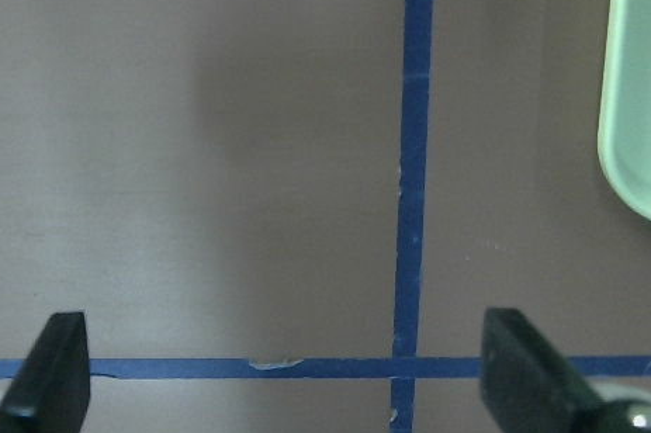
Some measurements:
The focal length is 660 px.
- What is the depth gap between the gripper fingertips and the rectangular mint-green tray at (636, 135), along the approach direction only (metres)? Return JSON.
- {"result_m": 0.086}
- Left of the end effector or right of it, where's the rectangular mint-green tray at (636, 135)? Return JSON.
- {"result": "right"}
